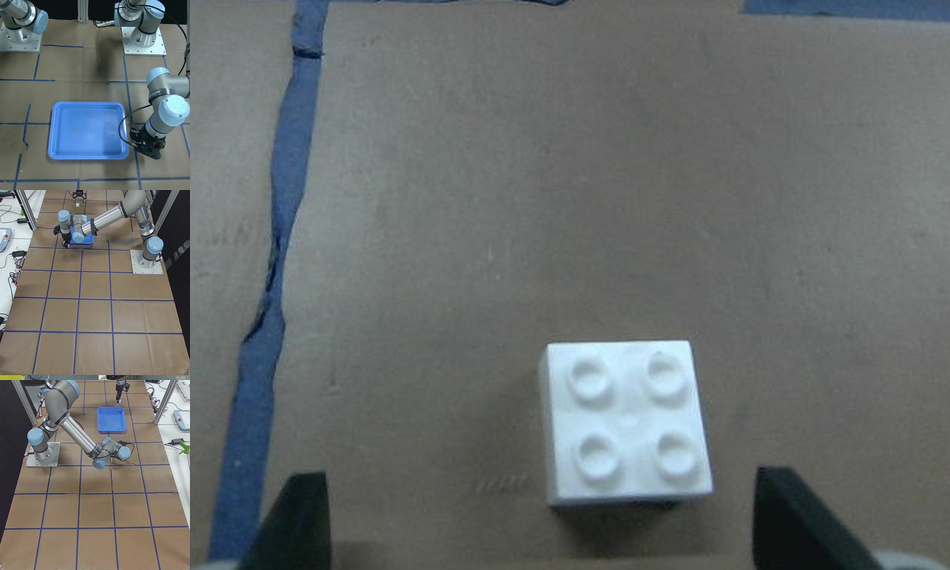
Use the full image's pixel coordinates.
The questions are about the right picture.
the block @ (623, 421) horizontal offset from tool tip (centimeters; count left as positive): -1.6
